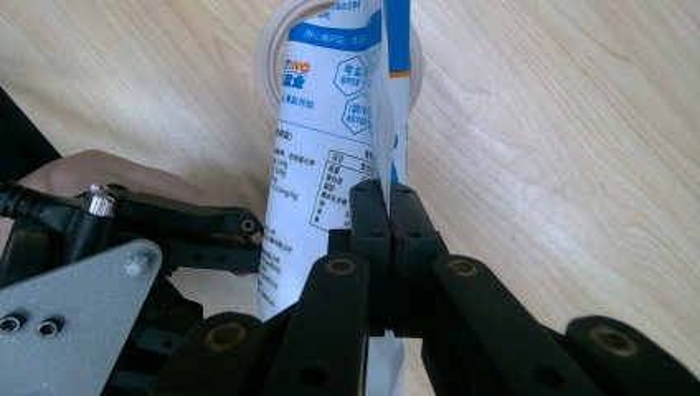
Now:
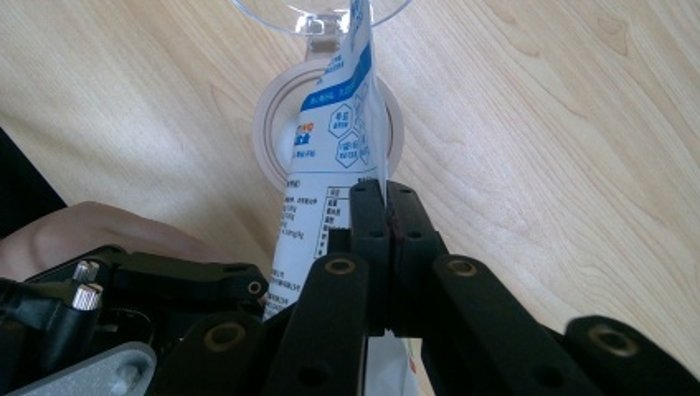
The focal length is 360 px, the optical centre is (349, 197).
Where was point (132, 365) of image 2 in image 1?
moved
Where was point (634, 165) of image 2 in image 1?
[686, 112]
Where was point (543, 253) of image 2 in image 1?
[580, 211]
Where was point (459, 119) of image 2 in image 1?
[484, 66]
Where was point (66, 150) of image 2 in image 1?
[70, 112]
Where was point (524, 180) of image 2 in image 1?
[557, 132]
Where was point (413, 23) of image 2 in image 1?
out of view
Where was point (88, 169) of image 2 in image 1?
[92, 131]
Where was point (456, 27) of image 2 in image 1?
out of view
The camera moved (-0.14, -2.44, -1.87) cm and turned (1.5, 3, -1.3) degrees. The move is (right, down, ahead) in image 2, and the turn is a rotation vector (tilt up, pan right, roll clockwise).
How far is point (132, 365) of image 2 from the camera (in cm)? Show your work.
Match in image 1: it moved, so can't triangulate
Depth: about 8.9 cm
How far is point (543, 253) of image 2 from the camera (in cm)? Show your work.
Match in image 1: (580, 211)
Lens distortion: small
With the camera's turn undone = (580, 211) rotated by (-1.5, -3, 1.3) degrees = (554, 225)
Disparity in y = 225 - 253 = -28 px
Pixels from centre = 225 - 197 = 28 px
Depth = (focal length * move down - pixels from centre * move ahead) / disparity = (360 * (-2.44) - 28 * (-1.87)) / (-28) = (-878.4 - (-52.36)) / (-28) = -826.04 / (-28) = 29.5 cm
